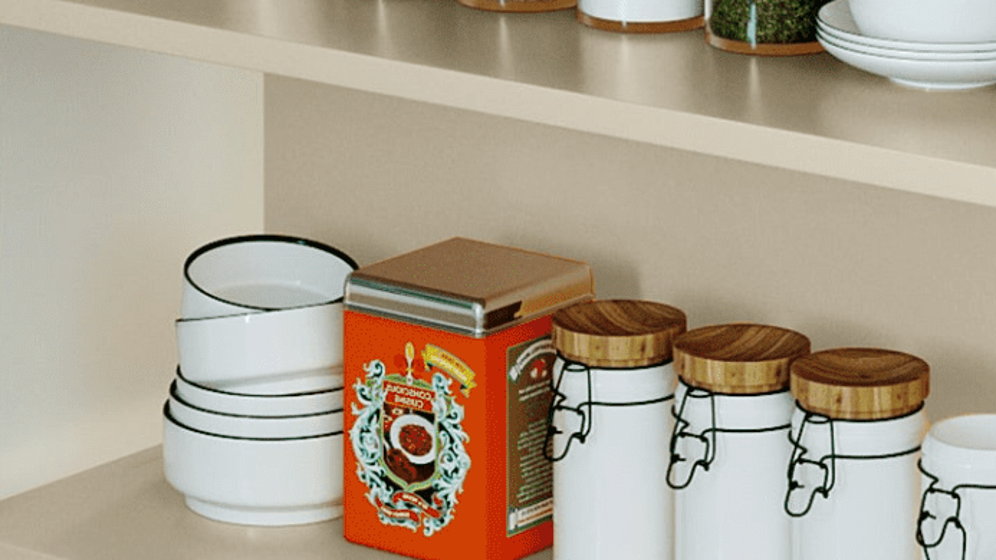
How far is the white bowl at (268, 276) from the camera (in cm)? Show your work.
Edge pixels: (183, 281), (356, 267)
Real span ≈ 14.2 cm
Span in pixels = √((356 - 183)² + (281 - 267)²) = 174 px
Focal length ≈ 3770 px
Depth = focal length × real span / span in pixels = 3770 × 14.2 / 174 = 307.7 cm
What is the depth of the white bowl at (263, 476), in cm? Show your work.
Edge pixels: (163, 467), (342, 474)
Real span ≈ 14.1 cm
Span in pixels = √((342 - 163)² + (474 - 467)²) = 179 px
Depth = focal length × real span / span in pixels = 3770 × 14.1 / 179 = 297.0 cm
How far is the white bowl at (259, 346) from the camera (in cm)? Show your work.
Edge pixels: (179, 356), (342, 341)
Real span ≈ 13.0 cm
Span in pixels = √((342 - 179)² + (356 - 341)²) = 164 px
Depth = focal length × real span / span in pixels = 3770 × 13.0 / 164 = 298.8 cm
